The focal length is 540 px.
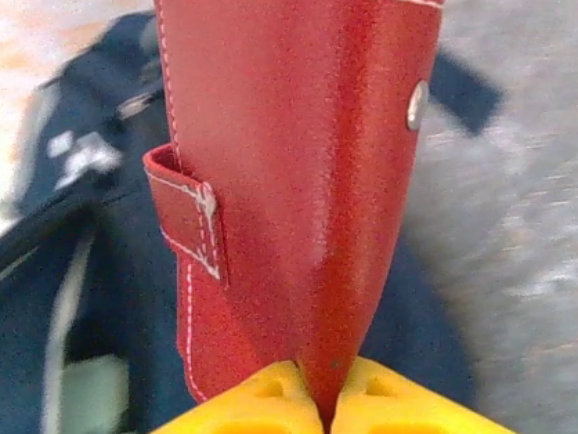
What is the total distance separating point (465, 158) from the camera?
0.850ft

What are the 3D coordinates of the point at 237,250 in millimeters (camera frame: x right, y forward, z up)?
(-9, 101, -6)

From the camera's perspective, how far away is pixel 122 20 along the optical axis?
43.3 cm

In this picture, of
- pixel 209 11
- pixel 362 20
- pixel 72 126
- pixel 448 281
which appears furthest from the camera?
pixel 72 126

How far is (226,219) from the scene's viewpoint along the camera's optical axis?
102mm

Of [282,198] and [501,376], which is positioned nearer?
[282,198]

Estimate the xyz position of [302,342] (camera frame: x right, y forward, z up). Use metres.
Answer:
(0.002, 0.086, -0.019)

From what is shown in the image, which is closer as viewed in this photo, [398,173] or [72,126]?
[398,173]

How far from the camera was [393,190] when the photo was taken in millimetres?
75

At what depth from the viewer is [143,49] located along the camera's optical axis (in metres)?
0.395

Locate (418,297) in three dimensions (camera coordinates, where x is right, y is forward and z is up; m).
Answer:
(0.061, 0.251, -0.038)

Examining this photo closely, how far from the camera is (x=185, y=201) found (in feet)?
0.369

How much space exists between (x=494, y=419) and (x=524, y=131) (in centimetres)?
13.0

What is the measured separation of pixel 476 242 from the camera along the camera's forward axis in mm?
251

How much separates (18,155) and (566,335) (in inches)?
29.97

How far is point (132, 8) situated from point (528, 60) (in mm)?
436

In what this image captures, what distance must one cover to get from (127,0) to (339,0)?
1.769ft

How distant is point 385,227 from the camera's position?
7.7 centimetres

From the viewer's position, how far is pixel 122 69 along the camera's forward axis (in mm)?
391

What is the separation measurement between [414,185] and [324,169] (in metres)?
0.218

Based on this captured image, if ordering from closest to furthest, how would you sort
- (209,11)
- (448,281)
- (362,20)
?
(362,20) < (209,11) < (448,281)

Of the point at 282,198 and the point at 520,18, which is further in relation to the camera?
the point at 520,18

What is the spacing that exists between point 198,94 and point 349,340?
52 millimetres
